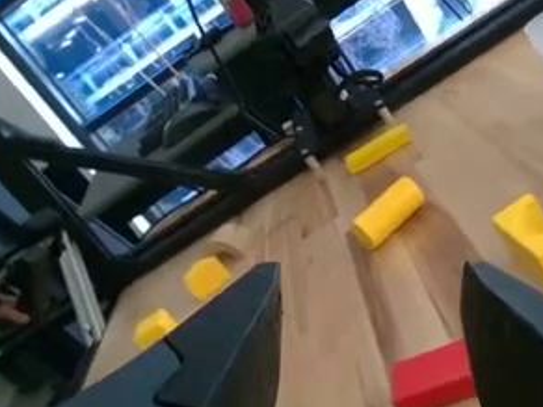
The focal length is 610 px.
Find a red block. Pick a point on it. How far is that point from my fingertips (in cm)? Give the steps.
Where the fingertips would meet: at (382, 288), depth ≈ 10.9 cm
Red block: at (432, 376), depth ≈ 32.2 cm
Ahead = object depth − fingertip depth = 32.2 − 10.9 = 21.3 cm
Right of the fingertips ≈ 4.7 cm
Down from the fingertips ≈ 8.3 cm
Straight-line distance = √(ahead² + right² + down²) = √(21.3² + 4.7² + 8.3²) = 23.3 cm
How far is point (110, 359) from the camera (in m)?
0.628
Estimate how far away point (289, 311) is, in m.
0.493
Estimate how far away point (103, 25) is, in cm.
326.5
